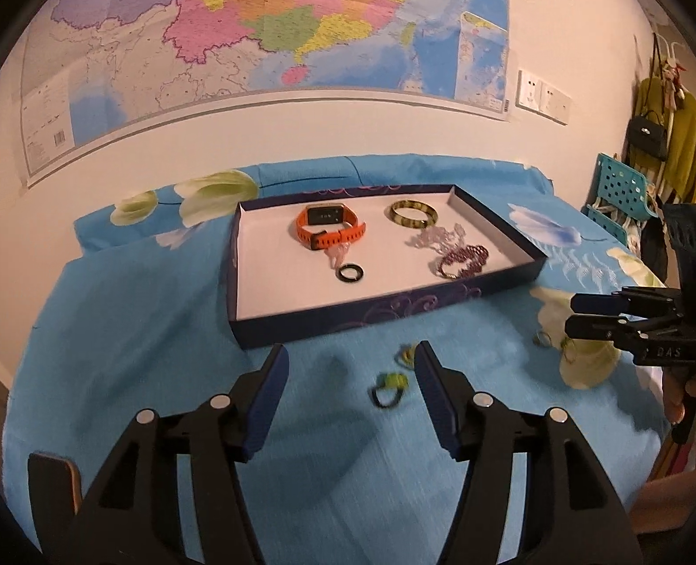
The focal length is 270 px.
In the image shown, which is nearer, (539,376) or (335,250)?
(539,376)

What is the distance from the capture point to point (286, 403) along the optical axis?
0.15 meters

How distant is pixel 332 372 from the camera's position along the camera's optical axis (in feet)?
0.56

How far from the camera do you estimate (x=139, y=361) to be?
0.15m

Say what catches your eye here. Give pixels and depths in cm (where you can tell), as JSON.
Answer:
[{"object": "dark blue tray", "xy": [371, 310], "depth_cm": 18.6}, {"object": "black ring", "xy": [349, 273]}, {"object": "purple beaded bracelet", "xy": [463, 261]}, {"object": "green ring", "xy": [389, 388]}, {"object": "blue floral cloth", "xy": [149, 347], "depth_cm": 16.6}, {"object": "orange watch", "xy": [328, 228]}]

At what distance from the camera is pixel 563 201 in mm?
459

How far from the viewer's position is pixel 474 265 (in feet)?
0.84

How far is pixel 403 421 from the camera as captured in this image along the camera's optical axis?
14.4 cm

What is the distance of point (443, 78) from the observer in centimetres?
34.2

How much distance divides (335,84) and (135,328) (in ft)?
1.26

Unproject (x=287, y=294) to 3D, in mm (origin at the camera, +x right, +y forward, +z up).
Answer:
(-49, 219, -10)

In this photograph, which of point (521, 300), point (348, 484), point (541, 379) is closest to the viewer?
point (348, 484)

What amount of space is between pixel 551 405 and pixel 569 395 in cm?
2.4

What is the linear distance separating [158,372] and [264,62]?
374 millimetres

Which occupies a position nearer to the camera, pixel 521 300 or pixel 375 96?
pixel 521 300

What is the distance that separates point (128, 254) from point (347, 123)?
0.35 meters

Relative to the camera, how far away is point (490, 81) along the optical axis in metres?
0.36

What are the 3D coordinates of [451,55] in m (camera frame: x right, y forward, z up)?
(0.175, 0.314, 0.384)
